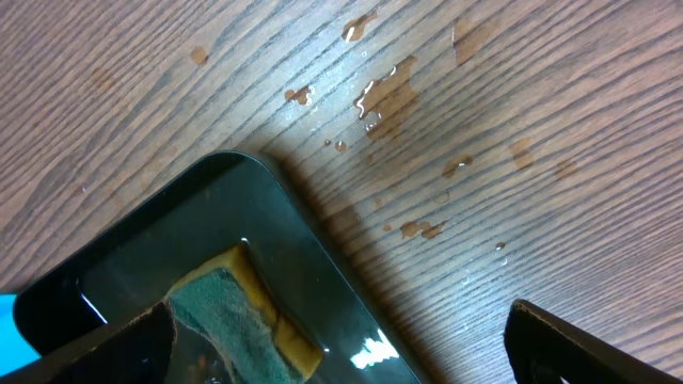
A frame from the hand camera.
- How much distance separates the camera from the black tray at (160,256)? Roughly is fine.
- 225 mm.
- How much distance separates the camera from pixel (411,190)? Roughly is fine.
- 201 mm.
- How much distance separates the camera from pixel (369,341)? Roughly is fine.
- 228 mm.
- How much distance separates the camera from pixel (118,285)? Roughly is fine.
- 234 mm.
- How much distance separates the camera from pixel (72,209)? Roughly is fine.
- 226 mm.
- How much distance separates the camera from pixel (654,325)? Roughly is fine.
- 209 mm.
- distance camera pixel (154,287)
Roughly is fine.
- 232 mm.
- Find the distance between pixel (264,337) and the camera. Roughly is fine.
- 206 mm.
